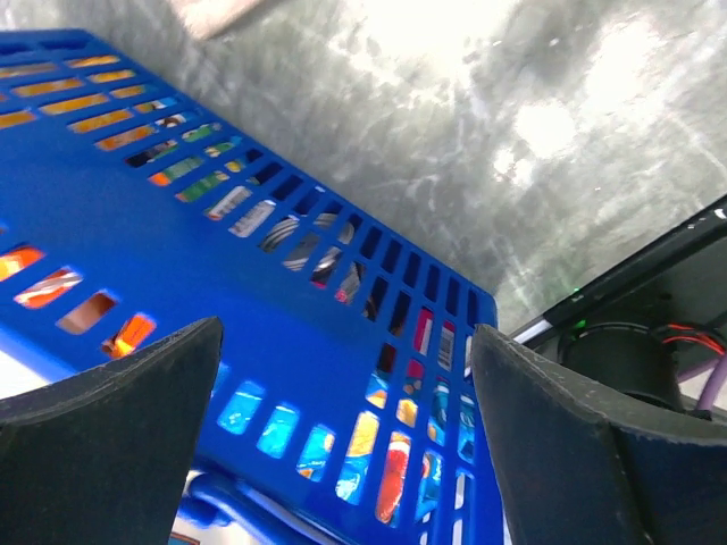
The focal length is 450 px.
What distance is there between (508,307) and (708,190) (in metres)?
0.132

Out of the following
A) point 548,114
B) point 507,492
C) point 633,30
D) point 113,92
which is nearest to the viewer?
point 507,492

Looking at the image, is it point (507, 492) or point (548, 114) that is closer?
point (507, 492)

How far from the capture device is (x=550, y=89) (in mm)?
222

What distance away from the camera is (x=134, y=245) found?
0.185m

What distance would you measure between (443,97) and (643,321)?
0.181m

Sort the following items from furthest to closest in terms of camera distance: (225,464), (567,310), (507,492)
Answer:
(567,310) > (225,464) > (507,492)

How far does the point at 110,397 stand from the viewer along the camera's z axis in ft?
0.278

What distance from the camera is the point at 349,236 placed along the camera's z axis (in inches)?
10.69

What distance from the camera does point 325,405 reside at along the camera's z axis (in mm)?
181

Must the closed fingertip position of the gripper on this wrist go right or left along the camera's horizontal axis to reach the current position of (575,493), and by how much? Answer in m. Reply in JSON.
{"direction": "right", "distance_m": 0.042}

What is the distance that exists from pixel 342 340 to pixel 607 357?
0.160m

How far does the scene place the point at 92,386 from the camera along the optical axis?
0.086m

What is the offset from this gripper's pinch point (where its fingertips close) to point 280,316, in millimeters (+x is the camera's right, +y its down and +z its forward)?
(-31, 1, 52)

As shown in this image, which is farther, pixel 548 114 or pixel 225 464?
pixel 548 114

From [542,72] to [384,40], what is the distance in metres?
0.082

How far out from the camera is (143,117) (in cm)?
24.6

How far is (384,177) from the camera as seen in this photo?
28.2 centimetres

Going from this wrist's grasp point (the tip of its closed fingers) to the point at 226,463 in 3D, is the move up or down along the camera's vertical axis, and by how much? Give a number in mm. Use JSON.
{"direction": "down", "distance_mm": 44}

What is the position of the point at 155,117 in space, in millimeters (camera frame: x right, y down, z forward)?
(-118, -90, 251)

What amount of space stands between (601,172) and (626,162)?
1.2cm

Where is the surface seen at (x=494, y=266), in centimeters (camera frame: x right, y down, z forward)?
(8.8, -0.6, 29.5)

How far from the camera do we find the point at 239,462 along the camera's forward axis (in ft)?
0.486

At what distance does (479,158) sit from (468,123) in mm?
21

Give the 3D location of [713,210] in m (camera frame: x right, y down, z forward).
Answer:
(0.184, -0.034, 0.229)

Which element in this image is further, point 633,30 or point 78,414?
point 633,30

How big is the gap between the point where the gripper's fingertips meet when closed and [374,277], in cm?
10.6
